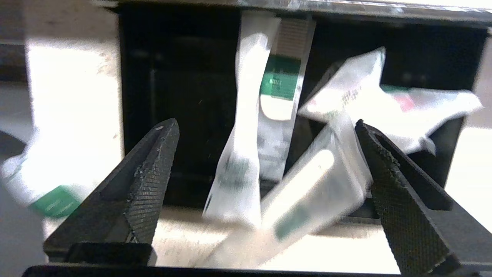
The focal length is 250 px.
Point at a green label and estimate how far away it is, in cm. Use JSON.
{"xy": [279, 82], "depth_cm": 17.5}
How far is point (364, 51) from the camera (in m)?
0.17
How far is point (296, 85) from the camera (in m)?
0.17
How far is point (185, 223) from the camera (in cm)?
22.3
